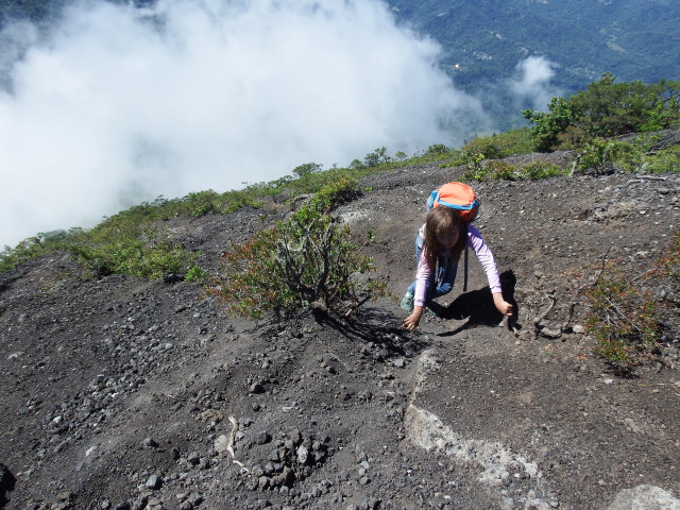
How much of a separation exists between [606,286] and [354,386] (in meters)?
2.42

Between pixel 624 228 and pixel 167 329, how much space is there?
19.9 ft

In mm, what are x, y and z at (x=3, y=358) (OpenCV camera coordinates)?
(-4542, 1399, 5176)

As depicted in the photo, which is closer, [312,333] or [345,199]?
[312,333]

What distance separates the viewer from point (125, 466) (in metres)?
2.88

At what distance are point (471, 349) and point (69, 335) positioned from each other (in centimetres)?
546

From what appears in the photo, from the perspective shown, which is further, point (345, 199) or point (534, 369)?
point (345, 199)

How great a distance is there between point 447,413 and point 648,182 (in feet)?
17.5

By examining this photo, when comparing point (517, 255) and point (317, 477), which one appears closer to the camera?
point (317, 477)

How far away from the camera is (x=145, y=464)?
9.46ft

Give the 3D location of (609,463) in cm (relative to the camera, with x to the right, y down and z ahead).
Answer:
(167, 129, 238)

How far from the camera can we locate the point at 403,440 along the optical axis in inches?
114

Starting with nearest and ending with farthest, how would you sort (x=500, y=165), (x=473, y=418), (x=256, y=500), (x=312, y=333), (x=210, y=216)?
(x=256, y=500)
(x=473, y=418)
(x=312, y=333)
(x=500, y=165)
(x=210, y=216)

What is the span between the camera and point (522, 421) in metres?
2.81

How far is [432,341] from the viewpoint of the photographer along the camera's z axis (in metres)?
4.17

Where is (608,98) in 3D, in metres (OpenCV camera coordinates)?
(11.57, -6.76, 16.53)

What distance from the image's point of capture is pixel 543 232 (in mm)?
5598

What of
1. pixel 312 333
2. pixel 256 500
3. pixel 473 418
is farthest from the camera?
pixel 312 333

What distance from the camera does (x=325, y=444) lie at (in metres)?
2.88

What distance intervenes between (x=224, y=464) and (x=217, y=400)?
713 millimetres

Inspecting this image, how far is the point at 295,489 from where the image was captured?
8.46 feet

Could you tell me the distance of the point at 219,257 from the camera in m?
8.41

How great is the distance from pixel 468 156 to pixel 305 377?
11.7 m
